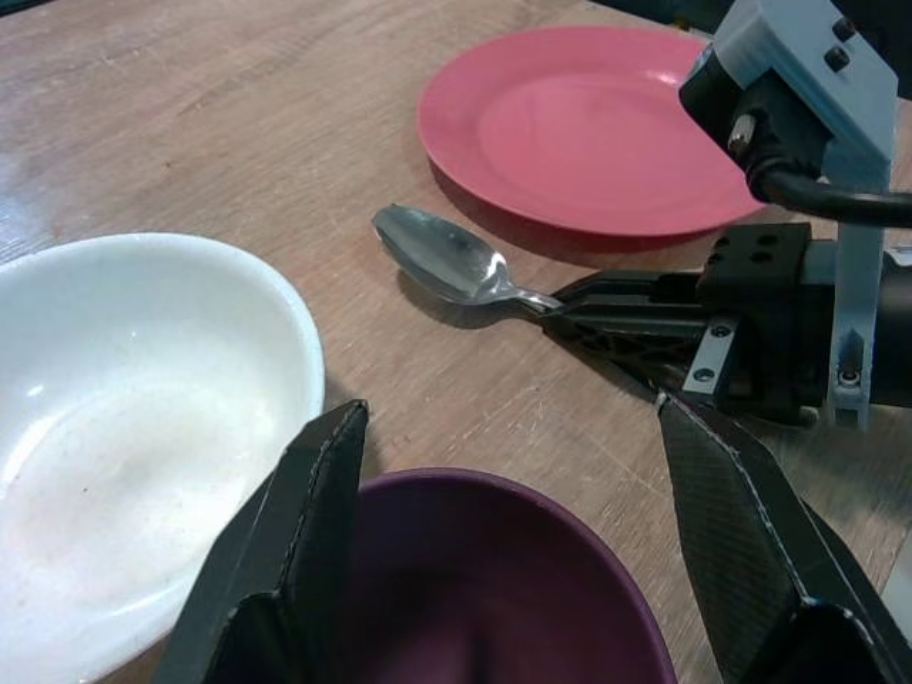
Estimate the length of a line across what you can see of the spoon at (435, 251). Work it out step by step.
True size: about 7.7 cm
Endpoints: (376, 213), (512, 301)
Size in the image = sqrt((512 - 376)^2 + (301 - 213)^2) = 162 px
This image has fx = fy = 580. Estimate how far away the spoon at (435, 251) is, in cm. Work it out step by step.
Depth = focal length * true size / size in the image = 580 * 7.7 / 162 = 27.6 cm
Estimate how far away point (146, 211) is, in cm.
30.7
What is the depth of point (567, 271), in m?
0.272
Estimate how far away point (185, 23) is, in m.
0.452
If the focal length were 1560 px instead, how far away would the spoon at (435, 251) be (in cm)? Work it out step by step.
Depth = focal length * true size / size in the image = 1560 * 7.7 / 162 = 74.1 cm
